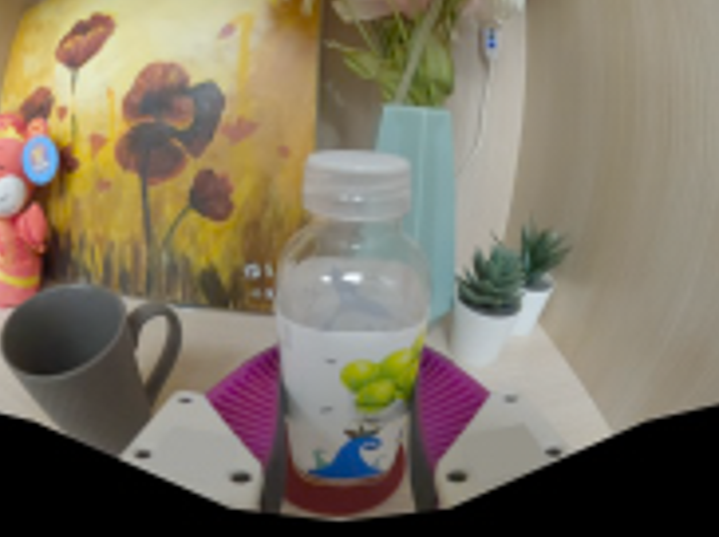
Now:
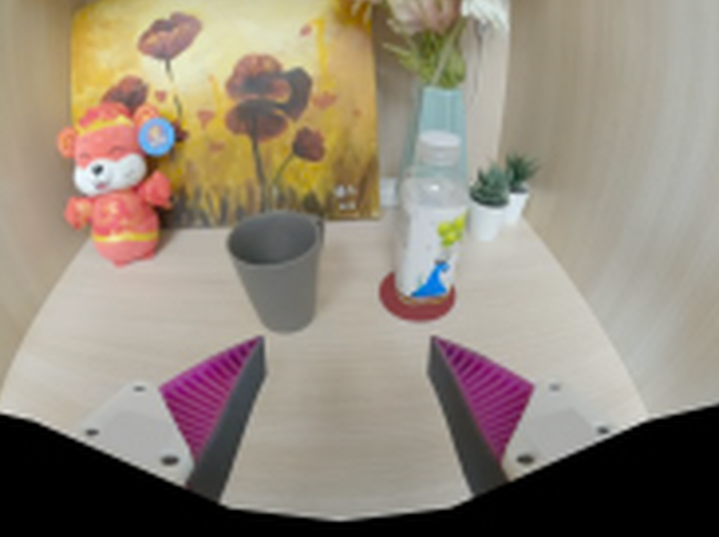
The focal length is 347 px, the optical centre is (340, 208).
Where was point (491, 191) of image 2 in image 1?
[494, 288]
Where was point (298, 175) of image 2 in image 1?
[194, 238]
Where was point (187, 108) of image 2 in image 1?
[82, 130]
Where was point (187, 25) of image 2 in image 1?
[101, 27]
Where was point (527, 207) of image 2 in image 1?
[547, 310]
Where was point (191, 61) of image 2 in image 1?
[96, 70]
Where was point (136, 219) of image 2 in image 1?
[8, 256]
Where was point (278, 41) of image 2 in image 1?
[190, 45]
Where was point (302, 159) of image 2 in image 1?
[201, 215]
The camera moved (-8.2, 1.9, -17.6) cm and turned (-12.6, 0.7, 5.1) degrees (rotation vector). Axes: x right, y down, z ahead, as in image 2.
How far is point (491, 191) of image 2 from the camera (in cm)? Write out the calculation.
Match in image 1: (494, 288)
Lens distortion: too large to triangulate
Depth ≈ 43.0 cm
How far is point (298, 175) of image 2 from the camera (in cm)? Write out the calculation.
Match in image 1: (194, 238)
Lens distortion: too large to triangulate
Depth ≈ 48.0 cm
